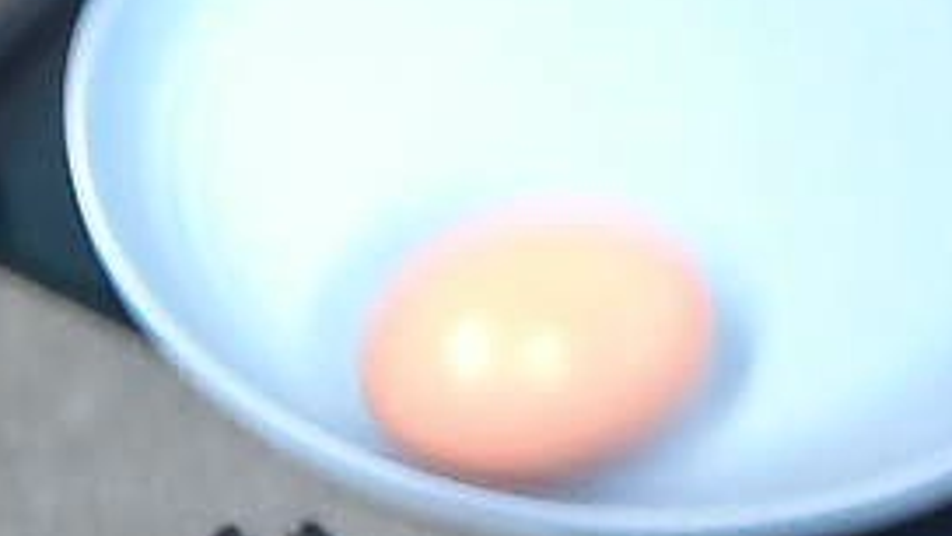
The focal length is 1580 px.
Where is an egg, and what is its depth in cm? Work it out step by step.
Location: (540, 338)
Edge pixels: (365, 350), (708, 350)
Size in the image = 708 - 365 = 343 px
Actual size ≈ 5.4 cm
Distance from the camera = focal length × actual size / size in the image = 1580 × 5.4 / 343 = 24.9 cm
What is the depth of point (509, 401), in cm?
23.9
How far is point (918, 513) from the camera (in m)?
0.259
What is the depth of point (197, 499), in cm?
27.6
